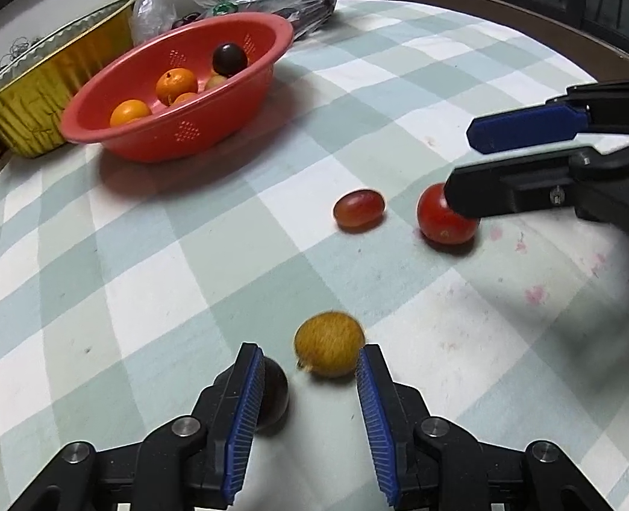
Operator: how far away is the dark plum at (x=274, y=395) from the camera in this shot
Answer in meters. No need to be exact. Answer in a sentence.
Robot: From where the picture was taken, the dark plum at (x=274, y=395) is about 0.13 metres away.
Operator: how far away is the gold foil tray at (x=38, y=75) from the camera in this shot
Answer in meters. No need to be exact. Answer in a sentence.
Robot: From where the picture was taken, the gold foil tray at (x=38, y=75) is about 0.25 metres away.
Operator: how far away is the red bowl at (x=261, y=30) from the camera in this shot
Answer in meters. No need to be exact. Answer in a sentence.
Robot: From where the picture was taken, the red bowl at (x=261, y=30) is about 0.28 metres away.
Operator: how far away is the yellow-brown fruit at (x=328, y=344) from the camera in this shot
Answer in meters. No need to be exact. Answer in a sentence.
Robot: From where the picture was taken, the yellow-brown fruit at (x=328, y=344) is about 0.13 metres away.
